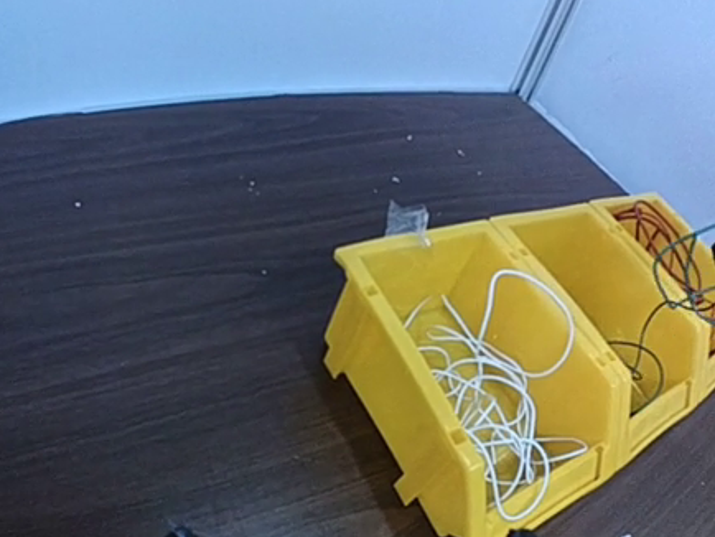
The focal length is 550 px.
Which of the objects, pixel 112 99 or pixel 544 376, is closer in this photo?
pixel 544 376

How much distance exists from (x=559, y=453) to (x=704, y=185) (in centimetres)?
47.8

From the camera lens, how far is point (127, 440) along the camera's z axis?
0.886 ft

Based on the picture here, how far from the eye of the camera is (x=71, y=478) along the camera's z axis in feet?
0.805

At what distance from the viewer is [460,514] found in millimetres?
249

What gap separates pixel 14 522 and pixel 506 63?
2.599 feet

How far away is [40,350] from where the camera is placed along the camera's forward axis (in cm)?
29.0

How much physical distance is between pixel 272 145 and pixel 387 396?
29.2 centimetres

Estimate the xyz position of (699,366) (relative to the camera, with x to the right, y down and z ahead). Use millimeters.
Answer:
(253, 72, 354)

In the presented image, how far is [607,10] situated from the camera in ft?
2.178

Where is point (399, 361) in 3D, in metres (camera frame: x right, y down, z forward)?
(0.020, 0.045, 0.265)

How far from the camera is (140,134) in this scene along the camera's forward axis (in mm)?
462

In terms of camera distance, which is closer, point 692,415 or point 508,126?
point 692,415

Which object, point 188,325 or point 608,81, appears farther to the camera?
point 608,81

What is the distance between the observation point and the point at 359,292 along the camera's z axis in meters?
0.286

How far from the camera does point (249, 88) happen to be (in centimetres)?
57.9

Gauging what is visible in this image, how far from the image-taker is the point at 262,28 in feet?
1.759

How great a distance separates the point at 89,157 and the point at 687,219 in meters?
0.688

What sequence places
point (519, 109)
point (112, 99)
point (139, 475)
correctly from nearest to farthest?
point (139, 475) → point (112, 99) → point (519, 109)

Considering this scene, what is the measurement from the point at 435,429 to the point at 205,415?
5.05 inches

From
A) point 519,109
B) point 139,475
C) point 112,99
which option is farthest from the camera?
point 519,109

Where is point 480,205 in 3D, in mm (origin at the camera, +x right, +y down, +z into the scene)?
(117, -60, 520)

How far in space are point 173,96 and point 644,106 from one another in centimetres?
59.0
